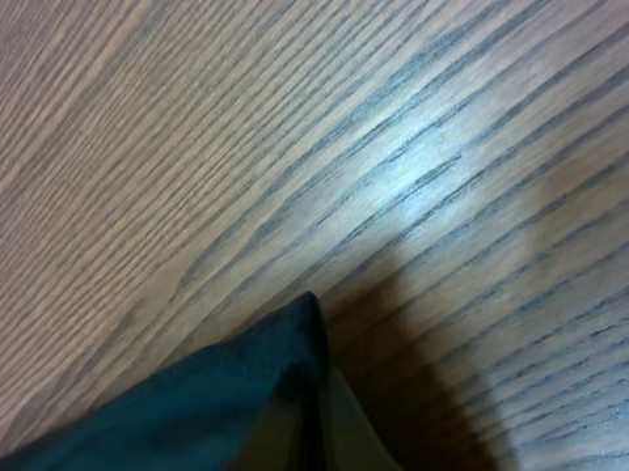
**Question:** How far does the camera sit from the spot at (x=454, y=305) in mm? Number only.
**Answer:** 137

**Question:** Which would the camera see as farther away: the spot at (x=562, y=288) or the spot at (x=113, y=51)?
**Answer:** spot at (x=113, y=51)

**Question:** Estimate depth: the spot at (x=454, y=68). In mm, please. Number only.
**Answer:** 126

**Question:** Calculate the distance from the spot at (x=113, y=51) to the spot at (x=454, y=68). In mm, please. Number only.
**Answer:** 136

**Question:** Now find how far the spot at (x=510, y=93) is from the spot at (x=482, y=246). In mm, please. Number only.
**Answer:** 45

**Question:** Find the real distance, not the image one, between the spot at (x=608, y=73) and the spot at (x=562, y=288). In mm, please. Number only.
**Answer:** 60

